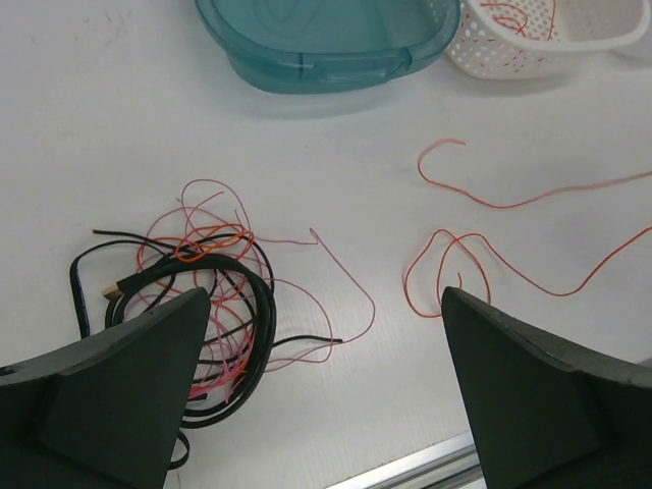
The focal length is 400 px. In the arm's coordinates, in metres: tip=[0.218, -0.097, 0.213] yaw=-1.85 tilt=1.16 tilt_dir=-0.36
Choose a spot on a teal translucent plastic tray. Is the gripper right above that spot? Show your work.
Teal translucent plastic tray: pixel (383, 33)
Where the gripper would land: (282, 333)
Offset right in the image ≈ 0.106 m
Offset up in the image ≈ 0.342 m
Image right, in the arm's axes = (cos(yaw), sin(yaw)) = (cos(-1.85), sin(-1.85)) = (-0.276, -0.961)
Image up, in the arm's axes = (-sin(yaw), cos(yaw)) = (0.961, -0.276)
Move = offset right * image right + offset up * image up = 0.106 * (-0.276, -0.961) + 0.342 * (0.961, -0.276) = (0.299, -0.196) m
Goal = tip + move = (0.218, -0.097) + (0.299, -0.196) = (0.517, -0.293) m
Length of the move = sqrt(0.299^2 + (-0.196)^2) = 0.358 m
Lined up (within 0.02 m)? 0.358 >= 0.02, so no
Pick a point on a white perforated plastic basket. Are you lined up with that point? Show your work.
White perforated plastic basket: pixel (487, 50)
Where the gripper would land: (282, 333)
Offset right in the image ≈ 0.201 m
Offset up in the image ≈ 0.290 m
Image right, in the arm's axes = (cos(yaw), sin(yaw)) = (cos(-1.85), sin(-1.85)) = (-0.276, -0.961)
Image up, in the arm's axes = (-sin(yaw), cos(yaw)) = (0.961, -0.276)
Move = offset right * image right + offset up * image up = 0.201 * (-0.276, -0.961) + 0.290 * (0.961, -0.276) = (0.223, -0.273) m
Goal = tip + move = (0.218, -0.097) + (0.223, -0.273) = (0.441, -0.370) m
Length of the move = sqrt(0.223^2 + (-0.273)^2) = 0.353 m
Lined up (within 0.02 m)? 0.353 >= 0.02, so no
